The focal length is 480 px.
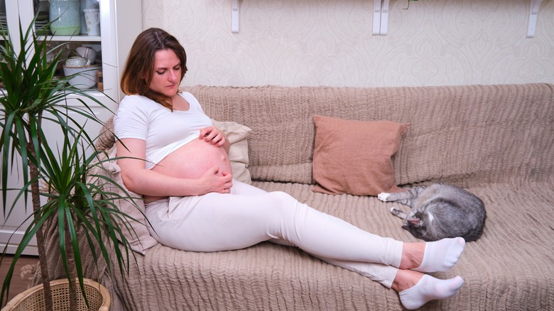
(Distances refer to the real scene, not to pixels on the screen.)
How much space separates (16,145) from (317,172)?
1.32m

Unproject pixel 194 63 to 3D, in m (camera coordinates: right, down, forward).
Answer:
(-0.44, -0.49, 2.52)

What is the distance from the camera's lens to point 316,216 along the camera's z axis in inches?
61.4

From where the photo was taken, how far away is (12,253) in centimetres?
240

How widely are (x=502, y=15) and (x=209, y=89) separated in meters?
1.52

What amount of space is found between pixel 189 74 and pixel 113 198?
1.37 m

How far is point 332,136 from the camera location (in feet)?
7.05

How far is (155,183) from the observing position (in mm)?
1588

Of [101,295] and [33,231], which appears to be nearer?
[33,231]

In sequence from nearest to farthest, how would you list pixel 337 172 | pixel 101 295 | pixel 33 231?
pixel 33 231 → pixel 101 295 → pixel 337 172

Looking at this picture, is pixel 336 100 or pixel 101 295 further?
pixel 336 100

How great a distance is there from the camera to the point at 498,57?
2.47 metres

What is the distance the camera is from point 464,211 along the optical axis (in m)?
1.84

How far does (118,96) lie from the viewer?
2.27 metres

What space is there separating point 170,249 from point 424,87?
1428mm

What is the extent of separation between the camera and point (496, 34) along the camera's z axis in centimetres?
244

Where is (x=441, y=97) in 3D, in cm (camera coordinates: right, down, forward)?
(77, -27, 224)

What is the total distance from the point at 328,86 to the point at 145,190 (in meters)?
1.12

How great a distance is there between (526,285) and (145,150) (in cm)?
134

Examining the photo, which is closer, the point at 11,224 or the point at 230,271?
the point at 230,271

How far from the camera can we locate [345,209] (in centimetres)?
198

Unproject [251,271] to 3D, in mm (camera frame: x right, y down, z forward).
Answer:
(-82, 377, 1547)

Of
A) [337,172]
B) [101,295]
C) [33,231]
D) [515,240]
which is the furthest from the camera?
[337,172]
